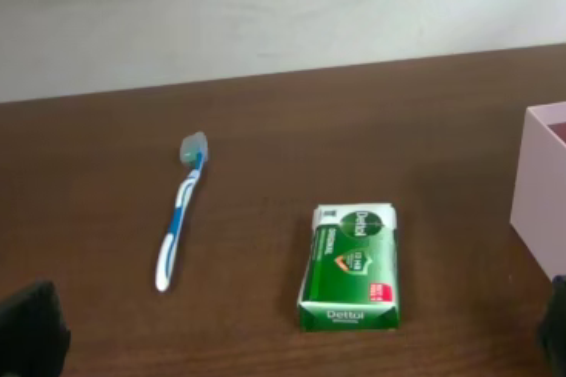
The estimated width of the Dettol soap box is 53 millimetres.
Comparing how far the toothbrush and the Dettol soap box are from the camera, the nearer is the Dettol soap box.
